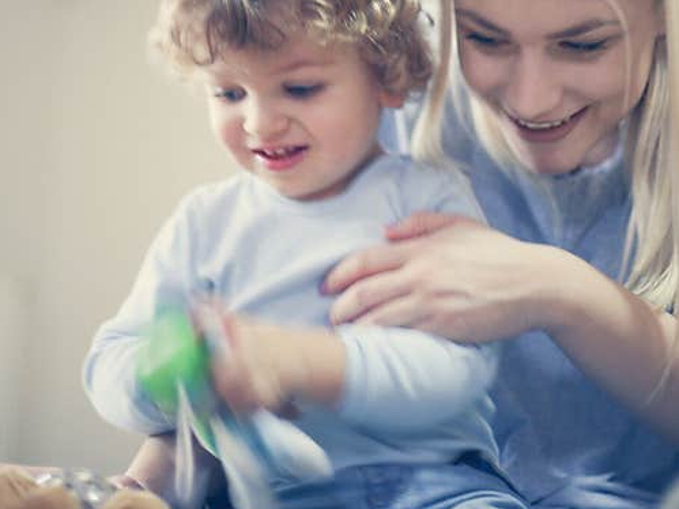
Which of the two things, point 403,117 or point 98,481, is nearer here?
point 98,481

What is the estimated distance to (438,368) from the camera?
64cm

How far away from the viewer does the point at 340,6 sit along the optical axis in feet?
2.29

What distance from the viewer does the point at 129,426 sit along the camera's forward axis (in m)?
0.70

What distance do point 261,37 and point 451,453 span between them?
0.29 metres

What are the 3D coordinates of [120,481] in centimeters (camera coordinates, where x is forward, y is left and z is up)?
(66, 13, -14)

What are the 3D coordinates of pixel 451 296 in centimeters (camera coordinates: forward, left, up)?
(66, -7, -3)

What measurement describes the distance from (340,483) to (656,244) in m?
0.27

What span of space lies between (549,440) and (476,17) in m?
0.30

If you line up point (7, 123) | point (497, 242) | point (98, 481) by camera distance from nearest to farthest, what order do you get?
point (98, 481)
point (497, 242)
point (7, 123)

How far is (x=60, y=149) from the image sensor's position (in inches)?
33.3

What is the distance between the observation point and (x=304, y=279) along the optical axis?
2.34 ft

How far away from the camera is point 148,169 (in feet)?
2.71

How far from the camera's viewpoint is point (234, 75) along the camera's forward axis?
0.71m

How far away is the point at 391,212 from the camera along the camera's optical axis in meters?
0.73

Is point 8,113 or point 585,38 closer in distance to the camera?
point 585,38

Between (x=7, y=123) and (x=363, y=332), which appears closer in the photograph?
(x=363, y=332)

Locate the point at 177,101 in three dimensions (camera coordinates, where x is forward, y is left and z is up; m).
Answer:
(0.82, 0.12, 0.12)

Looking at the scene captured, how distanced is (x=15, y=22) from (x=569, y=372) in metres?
0.54

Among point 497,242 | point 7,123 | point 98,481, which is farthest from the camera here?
point 7,123

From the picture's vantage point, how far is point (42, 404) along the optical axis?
0.77 metres

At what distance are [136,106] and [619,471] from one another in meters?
0.46

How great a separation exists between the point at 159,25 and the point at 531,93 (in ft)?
0.88
